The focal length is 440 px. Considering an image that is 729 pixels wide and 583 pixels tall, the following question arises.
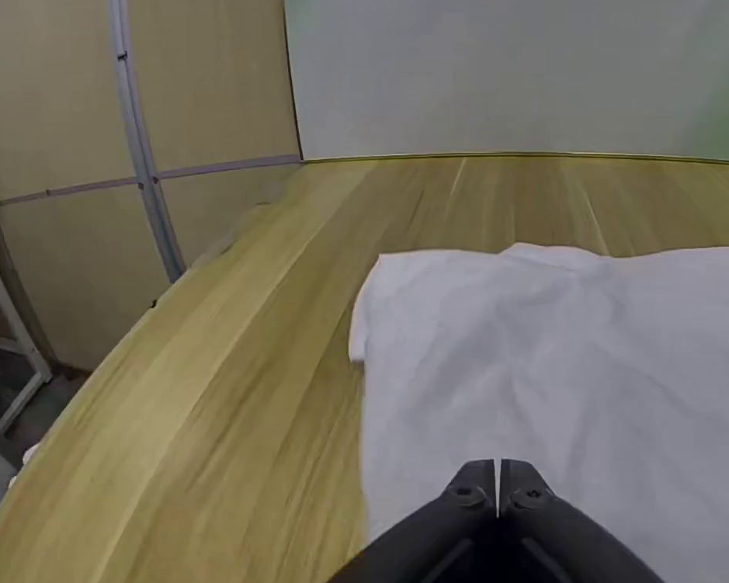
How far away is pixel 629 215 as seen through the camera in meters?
0.419

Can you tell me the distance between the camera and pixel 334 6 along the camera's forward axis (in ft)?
1.959

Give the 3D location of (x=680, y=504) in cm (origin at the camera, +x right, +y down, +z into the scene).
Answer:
(14.5, 10.9, 16.0)

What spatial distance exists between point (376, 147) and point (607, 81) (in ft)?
1.233

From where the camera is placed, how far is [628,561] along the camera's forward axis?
2.25 inches

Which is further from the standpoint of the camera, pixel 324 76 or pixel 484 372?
pixel 324 76

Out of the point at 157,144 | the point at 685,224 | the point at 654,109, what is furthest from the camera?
the point at 157,144

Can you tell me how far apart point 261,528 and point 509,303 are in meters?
0.212

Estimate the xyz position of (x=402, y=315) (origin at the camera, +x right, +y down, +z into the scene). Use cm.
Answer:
(2.6, 1.7, 31.0)

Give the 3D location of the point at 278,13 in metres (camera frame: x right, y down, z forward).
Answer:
(-0.167, -0.439, 0.630)

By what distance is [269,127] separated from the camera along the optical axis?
742 millimetres

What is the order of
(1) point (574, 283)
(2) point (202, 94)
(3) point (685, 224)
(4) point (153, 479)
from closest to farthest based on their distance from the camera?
(4) point (153, 479) < (1) point (574, 283) < (3) point (685, 224) < (2) point (202, 94)

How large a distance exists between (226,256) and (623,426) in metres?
0.426

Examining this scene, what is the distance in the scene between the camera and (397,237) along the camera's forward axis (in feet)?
1.503

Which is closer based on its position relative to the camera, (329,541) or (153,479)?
(329,541)

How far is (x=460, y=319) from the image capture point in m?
0.289

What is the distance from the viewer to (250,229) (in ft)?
1.785

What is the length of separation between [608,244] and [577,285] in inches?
4.56

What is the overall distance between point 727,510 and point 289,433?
0.248 metres

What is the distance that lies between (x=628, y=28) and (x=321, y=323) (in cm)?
57.4

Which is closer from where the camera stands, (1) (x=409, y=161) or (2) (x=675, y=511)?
(2) (x=675, y=511)

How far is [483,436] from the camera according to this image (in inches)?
8.77

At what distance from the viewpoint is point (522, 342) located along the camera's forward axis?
271mm
